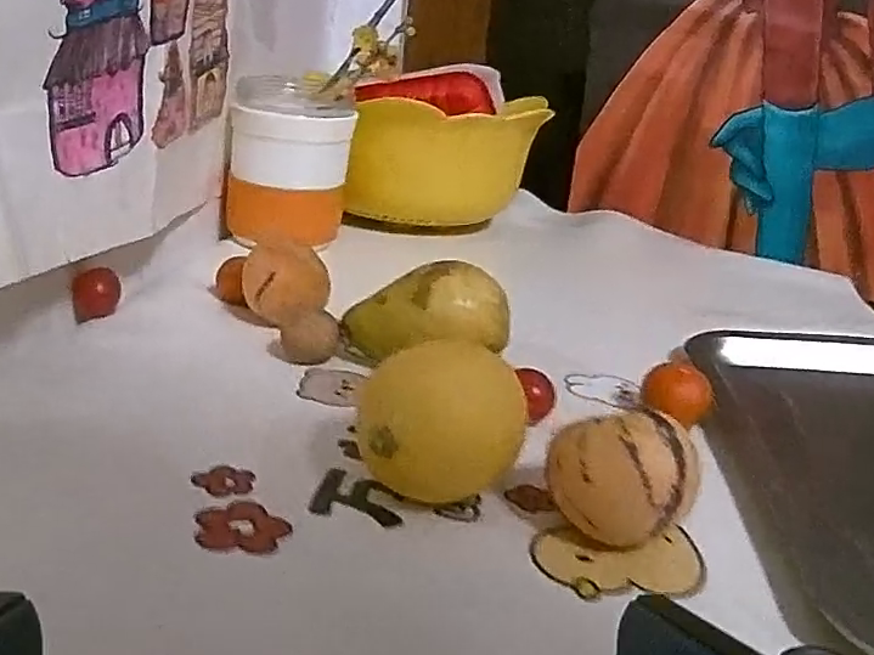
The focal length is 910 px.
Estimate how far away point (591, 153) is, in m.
0.991
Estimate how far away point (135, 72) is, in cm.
41.6
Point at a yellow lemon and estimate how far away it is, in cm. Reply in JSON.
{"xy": [443, 418], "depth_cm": 28.5}
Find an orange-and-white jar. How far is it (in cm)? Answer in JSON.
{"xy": [291, 173], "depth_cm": 56.3}
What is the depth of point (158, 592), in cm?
24.6
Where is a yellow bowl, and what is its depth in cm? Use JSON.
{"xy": [437, 161], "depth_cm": 61.8}
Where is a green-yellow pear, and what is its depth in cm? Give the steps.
Position in the image: (427, 309)
Edges: (342, 316), (508, 303)
Apparent span = √((508 - 342)² + (316 - 303)²) = 167 px
Actual span ≈ 7.5 cm
Distance from the camera = focal length · actual span / apparent span = 910 · 7.5 / 167 = 40.9 cm
